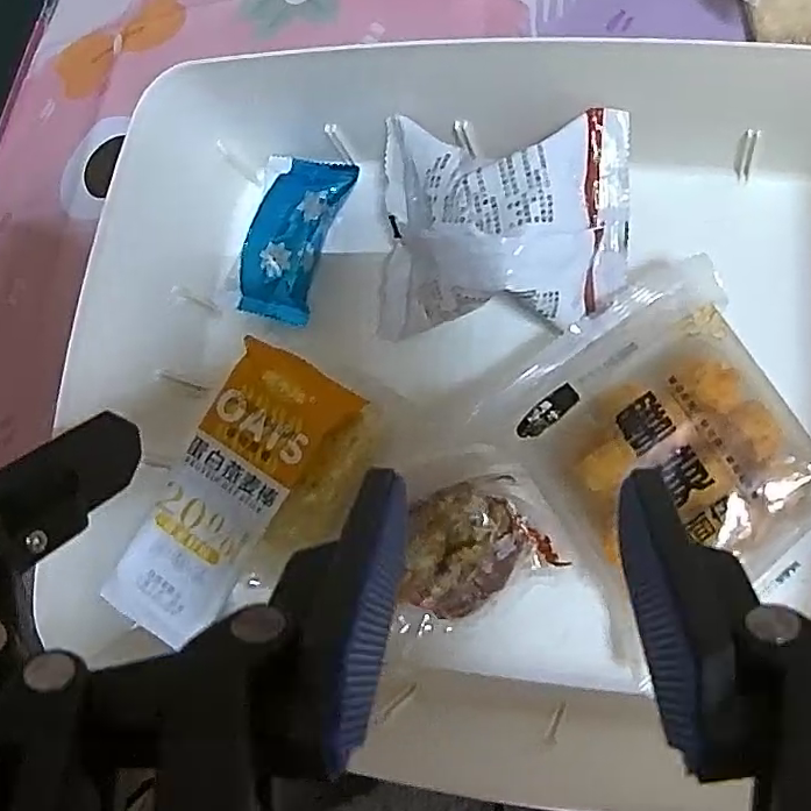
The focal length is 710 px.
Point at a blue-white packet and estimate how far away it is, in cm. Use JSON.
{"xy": [305, 192], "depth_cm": 30.5}
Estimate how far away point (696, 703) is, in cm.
6.6
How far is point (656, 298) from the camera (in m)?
0.259
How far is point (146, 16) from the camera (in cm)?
40.1
